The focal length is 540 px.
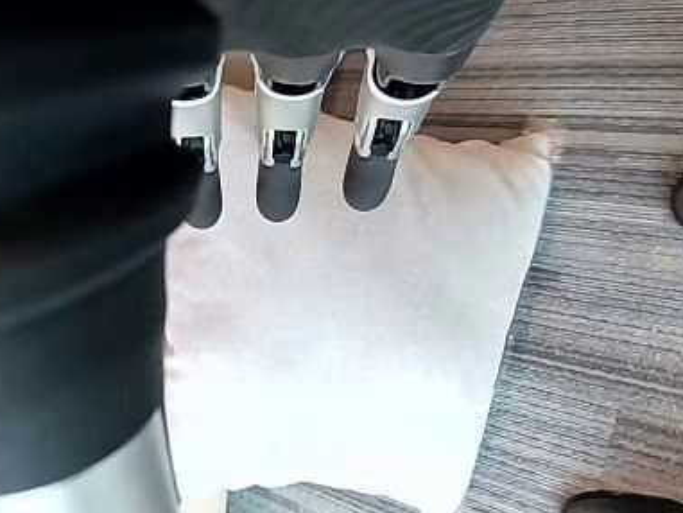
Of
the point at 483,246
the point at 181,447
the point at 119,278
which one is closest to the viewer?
the point at 119,278

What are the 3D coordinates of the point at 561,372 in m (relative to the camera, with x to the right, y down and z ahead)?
(0.206, 0.111, 0.564)

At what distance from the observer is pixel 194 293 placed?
36.4cm

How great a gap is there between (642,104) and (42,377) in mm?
579

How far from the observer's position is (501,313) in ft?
1.769

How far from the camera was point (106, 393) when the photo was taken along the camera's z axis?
62mm

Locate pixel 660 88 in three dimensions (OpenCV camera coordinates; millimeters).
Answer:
(272, -145, 530)

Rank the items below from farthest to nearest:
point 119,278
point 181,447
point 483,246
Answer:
point 483,246
point 181,447
point 119,278

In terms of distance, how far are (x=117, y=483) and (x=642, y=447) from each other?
586 mm

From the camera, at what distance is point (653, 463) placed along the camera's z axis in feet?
1.794

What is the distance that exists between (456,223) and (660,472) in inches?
11.71

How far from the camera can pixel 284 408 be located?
39.8 centimetres

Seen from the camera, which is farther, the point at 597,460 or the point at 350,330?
the point at 597,460

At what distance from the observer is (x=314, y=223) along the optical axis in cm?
40.3

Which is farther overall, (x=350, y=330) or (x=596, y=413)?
(x=596, y=413)

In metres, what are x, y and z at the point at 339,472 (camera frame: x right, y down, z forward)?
(-0.003, 0.180, 0.456)

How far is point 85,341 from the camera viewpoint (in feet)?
0.191

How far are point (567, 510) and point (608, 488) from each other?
43mm

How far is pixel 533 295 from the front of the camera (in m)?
0.567

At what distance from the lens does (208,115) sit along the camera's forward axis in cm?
13.7

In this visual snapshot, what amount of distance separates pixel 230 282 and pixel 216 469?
146mm

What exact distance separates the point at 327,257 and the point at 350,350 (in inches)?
2.92

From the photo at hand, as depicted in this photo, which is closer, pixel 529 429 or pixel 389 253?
pixel 389 253
